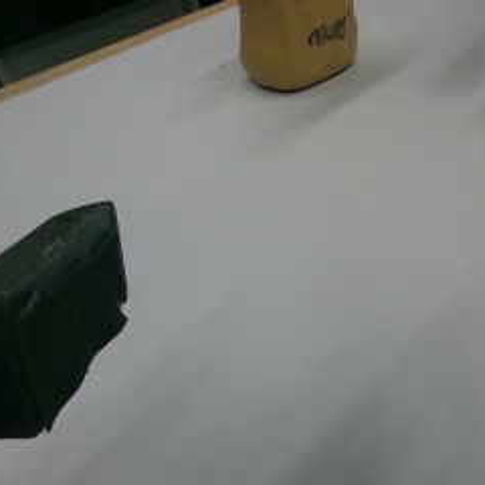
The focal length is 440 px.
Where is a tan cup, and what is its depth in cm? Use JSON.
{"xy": [298, 41], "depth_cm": 27.7}
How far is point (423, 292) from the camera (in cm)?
16.7
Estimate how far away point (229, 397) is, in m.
0.15
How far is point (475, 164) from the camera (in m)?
0.22
